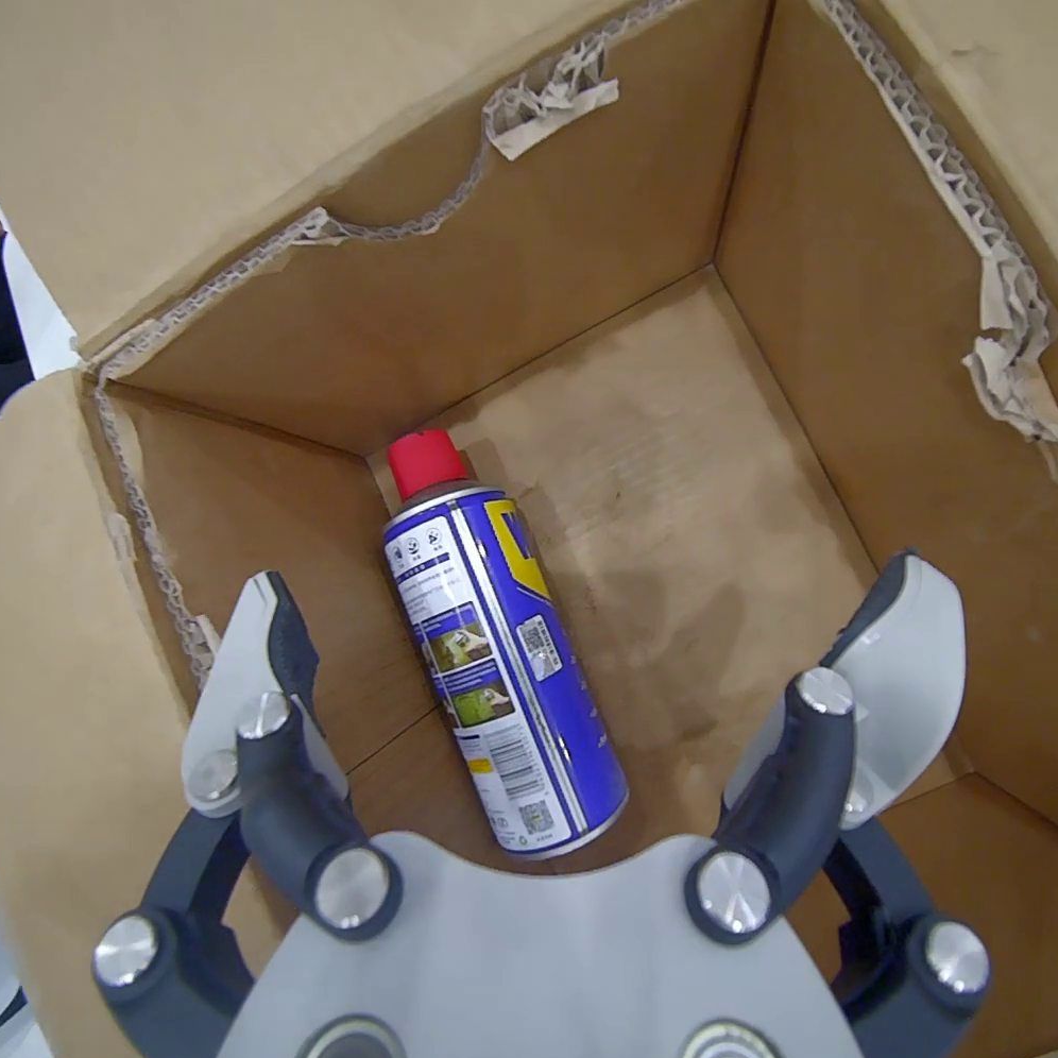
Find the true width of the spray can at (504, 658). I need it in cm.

That'd be about 6.2 cm.

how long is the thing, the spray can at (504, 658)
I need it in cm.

Looks like 19.5 cm.

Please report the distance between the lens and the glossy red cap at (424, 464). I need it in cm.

Looks like 23.5 cm.

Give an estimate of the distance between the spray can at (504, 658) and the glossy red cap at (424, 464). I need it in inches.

I get 3.8 in.

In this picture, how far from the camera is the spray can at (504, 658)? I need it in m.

It's about 0.211 m away.

